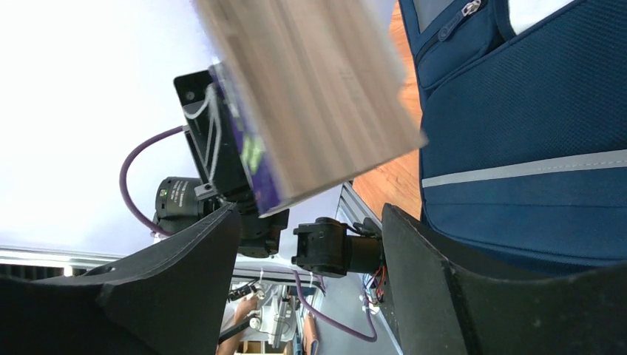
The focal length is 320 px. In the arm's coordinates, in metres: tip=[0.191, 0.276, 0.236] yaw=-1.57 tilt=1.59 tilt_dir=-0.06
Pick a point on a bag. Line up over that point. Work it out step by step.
Bag: pixel (523, 92)
Spot straight below the gripper: (583, 256)
Gap right in the image ≈ 0.037 m, after correcting for the viewing angle (in raw pixels, the point is left of the landing spot)
Gap up in the image ≈ 0.109 m
Image right, in the arm's axes = (cos(yaw), sin(yaw)) = (cos(-1.57), sin(-1.57)) = (0.001, -1.000)
Image up, in the arm's axes = (-sin(yaw), cos(yaw)) = (1.000, 0.001)
Move = gap right × image right + gap up × image up = 0.037 × (0.001, -1.000) + 0.109 × (1.000, 0.001) = (0.109, -0.037) m
Goal = tip + move = (0.191, 0.276) + (0.109, -0.037) = (0.300, 0.239) m
Distance to move = √(0.109² + (-0.037)²) = 0.115 m
Lined up before moving (within 0.02 m)? 0.115 ≥ 0.02, so no
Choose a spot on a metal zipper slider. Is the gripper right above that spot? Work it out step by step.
Metal zipper slider: pixel (443, 32)
Spot straight below the gripper: (583, 256)
Gap right in the image ≈ 0.025 m, after correcting for the viewing angle (in raw pixels, the point is left of the landing spot)
Gap up in the image ≈ 0.226 m
Image right, in the arm's axes = (cos(yaw), sin(yaw)) = (cos(-1.57), sin(-1.57)) = (0.001, -1.000)
Image up, in the arm's axes = (-sin(yaw), cos(yaw)) = (1.000, 0.001)
Move = gap right × image right + gap up × image up = 0.025 × (0.001, -1.000) + 0.226 × (1.000, 0.001) = (0.226, -0.025) m
Goal = tip + move = (0.191, 0.276) + (0.226, -0.025) = (0.417, 0.251) m
Distance to move = √(0.226² + (-0.025)²) = 0.227 m
Lined up (within 0.02 m)? 0.227 ≥ 0.02, so no
